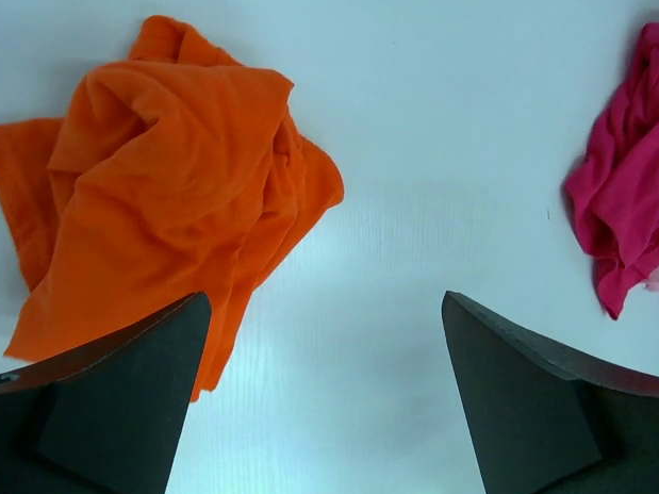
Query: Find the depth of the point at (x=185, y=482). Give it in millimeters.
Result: 315 mm.
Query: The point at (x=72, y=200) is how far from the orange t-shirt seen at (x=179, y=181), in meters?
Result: 0.058 m.
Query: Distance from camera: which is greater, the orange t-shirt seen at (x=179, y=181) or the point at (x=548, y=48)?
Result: The point at (x=548, y=48).
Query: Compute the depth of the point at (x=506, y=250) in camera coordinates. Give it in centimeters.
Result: 42.7 cm.
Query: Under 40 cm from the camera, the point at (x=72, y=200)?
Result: Yes.
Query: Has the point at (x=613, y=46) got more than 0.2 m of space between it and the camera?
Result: Yes.
